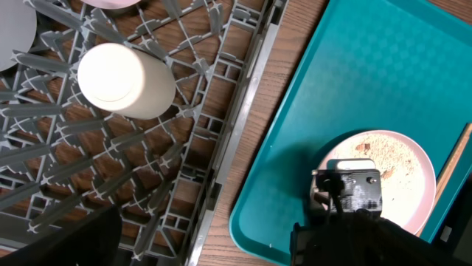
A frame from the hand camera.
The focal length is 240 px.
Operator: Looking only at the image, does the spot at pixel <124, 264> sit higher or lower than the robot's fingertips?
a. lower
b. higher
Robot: a.
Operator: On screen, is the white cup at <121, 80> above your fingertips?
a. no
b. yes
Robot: b.
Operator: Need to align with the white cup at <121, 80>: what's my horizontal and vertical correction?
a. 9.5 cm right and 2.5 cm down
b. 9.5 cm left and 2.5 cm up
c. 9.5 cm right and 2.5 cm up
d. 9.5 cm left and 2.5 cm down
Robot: b.
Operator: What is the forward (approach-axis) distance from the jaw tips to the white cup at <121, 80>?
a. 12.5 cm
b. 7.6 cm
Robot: a.
